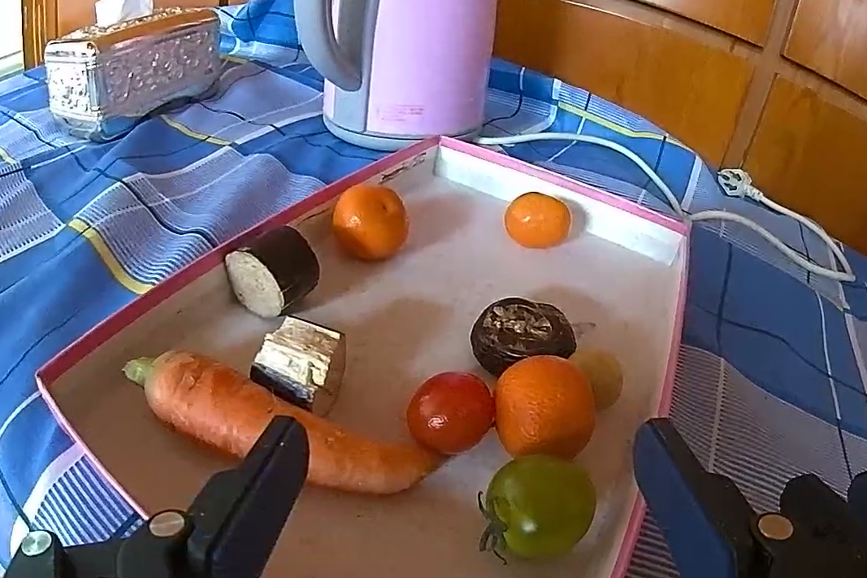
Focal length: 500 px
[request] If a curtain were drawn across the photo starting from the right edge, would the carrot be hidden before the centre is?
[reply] no
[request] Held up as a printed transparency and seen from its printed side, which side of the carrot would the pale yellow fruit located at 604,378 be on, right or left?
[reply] right
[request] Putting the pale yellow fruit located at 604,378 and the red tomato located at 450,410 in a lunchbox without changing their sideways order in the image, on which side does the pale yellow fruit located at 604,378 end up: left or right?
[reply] right
